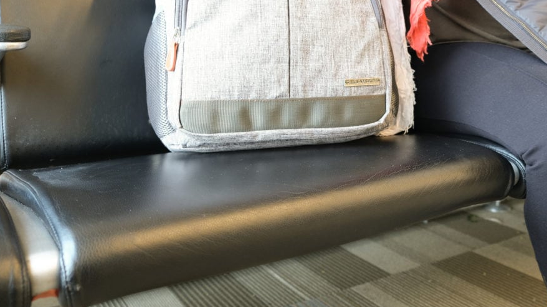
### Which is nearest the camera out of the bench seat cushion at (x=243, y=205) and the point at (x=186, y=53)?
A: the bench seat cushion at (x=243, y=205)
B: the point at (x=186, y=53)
A

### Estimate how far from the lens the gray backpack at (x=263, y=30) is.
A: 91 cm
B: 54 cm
A

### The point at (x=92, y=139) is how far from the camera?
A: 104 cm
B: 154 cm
A

